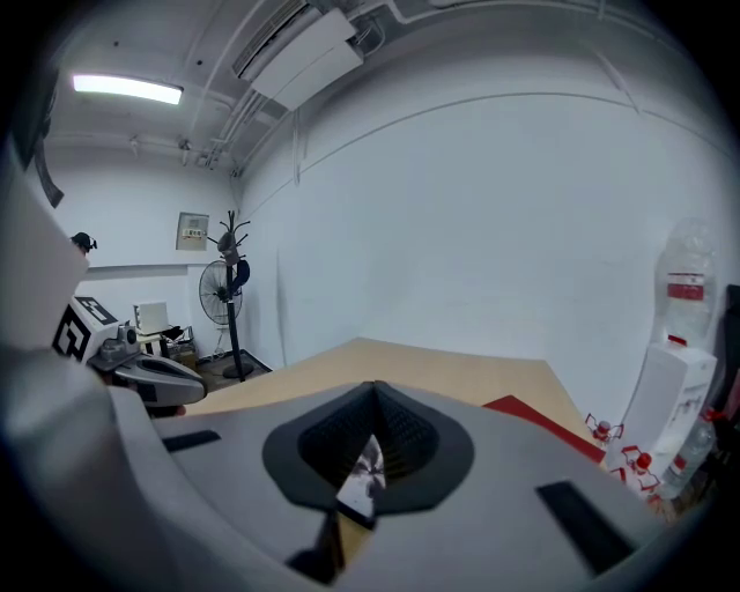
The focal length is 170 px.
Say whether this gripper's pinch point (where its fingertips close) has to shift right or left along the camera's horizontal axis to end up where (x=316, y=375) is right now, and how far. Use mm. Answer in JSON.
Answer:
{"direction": "left", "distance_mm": 204}

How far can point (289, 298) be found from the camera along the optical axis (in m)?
1.473

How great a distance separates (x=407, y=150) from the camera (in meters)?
0.792

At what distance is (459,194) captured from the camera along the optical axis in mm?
689

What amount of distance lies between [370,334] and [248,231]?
226.3 centimetres

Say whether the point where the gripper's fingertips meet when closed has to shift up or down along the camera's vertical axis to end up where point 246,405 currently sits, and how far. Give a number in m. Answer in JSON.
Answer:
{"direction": "down", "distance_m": 0.251}

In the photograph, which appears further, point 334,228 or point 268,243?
point 268,243

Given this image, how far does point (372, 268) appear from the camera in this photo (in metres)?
0.976

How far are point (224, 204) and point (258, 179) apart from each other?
2.667 feet

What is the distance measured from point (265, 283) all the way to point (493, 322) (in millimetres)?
2036

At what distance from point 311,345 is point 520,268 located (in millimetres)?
1436

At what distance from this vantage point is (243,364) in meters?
1.983

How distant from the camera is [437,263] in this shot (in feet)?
2.558

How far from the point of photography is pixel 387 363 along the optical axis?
0.690 meters

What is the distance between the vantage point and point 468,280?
71.1cm

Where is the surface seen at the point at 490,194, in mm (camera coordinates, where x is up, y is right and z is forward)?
(455, 515, 614)

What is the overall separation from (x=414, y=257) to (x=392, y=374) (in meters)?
0.551

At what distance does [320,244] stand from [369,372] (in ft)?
3.144

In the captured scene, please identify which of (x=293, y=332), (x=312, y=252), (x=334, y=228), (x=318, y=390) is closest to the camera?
(x=318, y=390)

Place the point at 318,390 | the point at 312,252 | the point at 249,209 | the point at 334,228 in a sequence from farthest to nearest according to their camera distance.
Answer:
the point at 249,209 → the point at 312,252 → the point at 334,228 → the point at 318,390

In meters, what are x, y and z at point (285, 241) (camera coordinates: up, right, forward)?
(0.530, -0.819, 1.470)

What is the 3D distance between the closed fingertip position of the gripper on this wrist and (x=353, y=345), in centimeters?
84.8

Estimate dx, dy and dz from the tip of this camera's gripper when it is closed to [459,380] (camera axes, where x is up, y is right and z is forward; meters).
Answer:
(-0.223, 0.294, 0.409)

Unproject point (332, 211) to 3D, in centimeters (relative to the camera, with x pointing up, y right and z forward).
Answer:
(60.6, -28.5, 111.8)

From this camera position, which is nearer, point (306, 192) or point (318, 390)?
point (318, 390)

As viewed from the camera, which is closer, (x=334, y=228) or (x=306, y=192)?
(x=334, y=228)

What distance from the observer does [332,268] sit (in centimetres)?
115.1
